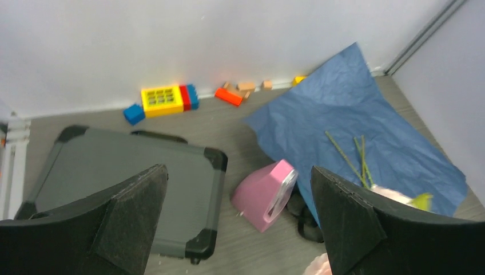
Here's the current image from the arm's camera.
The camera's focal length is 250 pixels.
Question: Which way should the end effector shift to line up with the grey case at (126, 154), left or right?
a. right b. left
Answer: b

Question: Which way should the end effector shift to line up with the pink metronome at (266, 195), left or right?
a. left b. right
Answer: b

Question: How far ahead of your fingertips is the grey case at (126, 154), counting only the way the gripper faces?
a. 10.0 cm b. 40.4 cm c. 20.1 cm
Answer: c

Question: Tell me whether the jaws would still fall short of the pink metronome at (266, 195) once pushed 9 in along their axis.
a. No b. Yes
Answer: a

